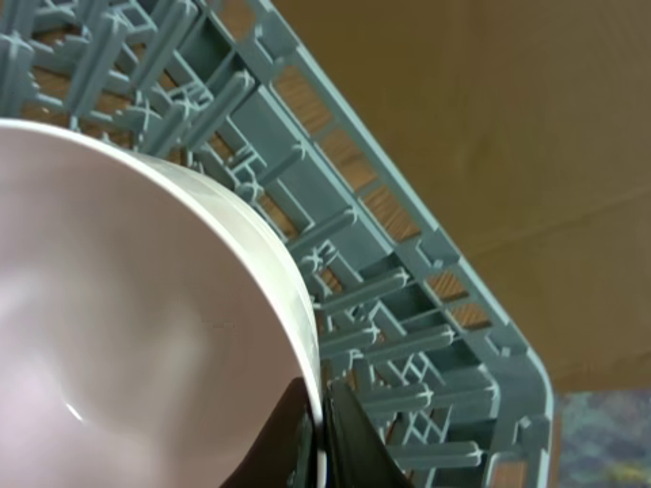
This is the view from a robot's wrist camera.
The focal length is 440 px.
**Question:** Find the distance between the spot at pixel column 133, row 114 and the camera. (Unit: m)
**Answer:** 0.267 m

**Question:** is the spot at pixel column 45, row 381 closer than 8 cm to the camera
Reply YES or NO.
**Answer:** NO

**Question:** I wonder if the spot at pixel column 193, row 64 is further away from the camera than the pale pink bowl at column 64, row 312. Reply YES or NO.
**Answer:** YES

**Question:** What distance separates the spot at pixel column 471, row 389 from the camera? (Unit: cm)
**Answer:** 36.2 cm

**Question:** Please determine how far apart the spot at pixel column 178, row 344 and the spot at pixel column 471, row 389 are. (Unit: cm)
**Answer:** 28.8 cm

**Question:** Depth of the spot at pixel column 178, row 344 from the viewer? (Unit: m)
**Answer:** 0.144 m

